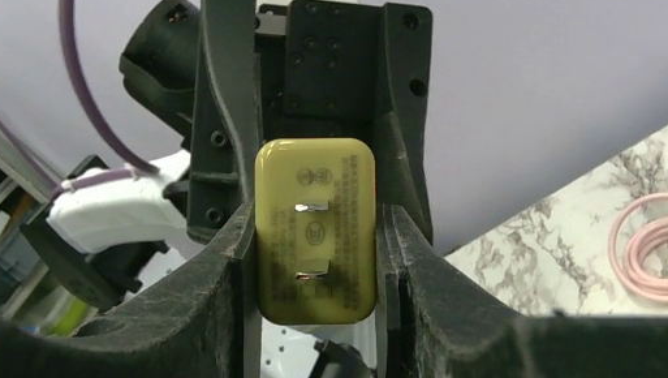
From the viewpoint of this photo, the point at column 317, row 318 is 121 mm away.
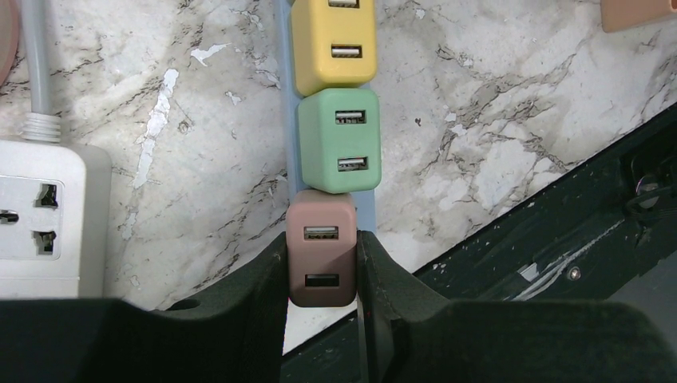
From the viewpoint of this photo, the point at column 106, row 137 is 170 mm away.
